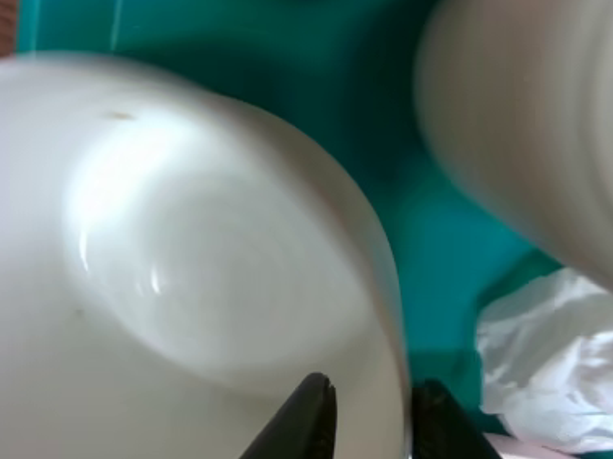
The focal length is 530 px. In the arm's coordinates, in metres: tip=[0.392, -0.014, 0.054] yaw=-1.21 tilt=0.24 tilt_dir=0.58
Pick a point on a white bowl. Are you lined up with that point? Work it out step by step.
White bowl: pixel (125, 266)
Going straight down, the gripper lands at: (377, 324)
Error right in the picture: about -0.063 m
Error up in the picture: about 0.011 m
Picture right, in the arm's axes = (cos(yaw), sin(yaw)) = (cos(-1.21), sin(-1.21)) = (0.353, -0.936)
Picture up, in the arm's axes = (-sin(yaw), cos(yaw)) = (0.936, 0.353)
Move = error right * picture right + error up * picture up = -0.063 * (0.353, -0.936) + 0.011 * (0.936, 0.353) = (-0.012, 0.063) m
Target = tip + move = (0.392, -0.014) + (-0.012, 0.063) = (0.380, 0.049) m
Distance to move = sqrt((-0.012)^2 + 0.063^2) = 0.064 m
Lined up (within 0.02 m)? 0.064 >= 0.02, so no
